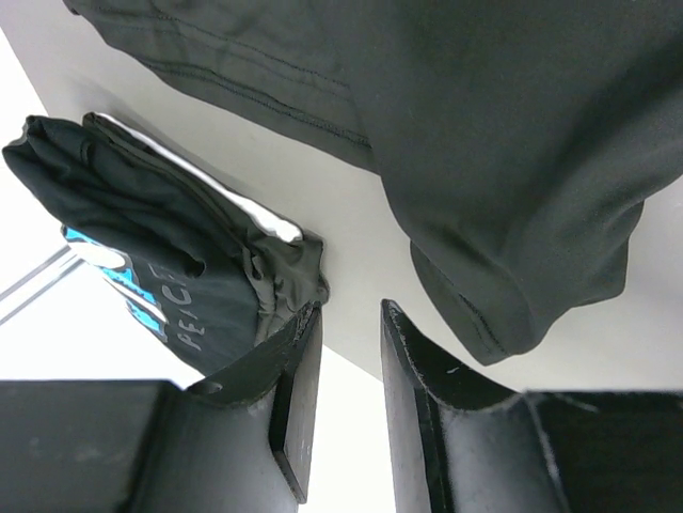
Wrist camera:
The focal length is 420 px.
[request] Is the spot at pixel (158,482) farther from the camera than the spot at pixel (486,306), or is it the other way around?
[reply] spot at pixel (486,306)
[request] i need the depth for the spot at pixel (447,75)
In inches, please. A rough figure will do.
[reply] 6
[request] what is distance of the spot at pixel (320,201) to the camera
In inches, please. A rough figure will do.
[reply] 10
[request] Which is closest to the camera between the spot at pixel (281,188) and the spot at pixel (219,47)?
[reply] spot at pixel (219,47)
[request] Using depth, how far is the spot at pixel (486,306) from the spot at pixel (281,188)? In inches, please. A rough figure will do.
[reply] 6
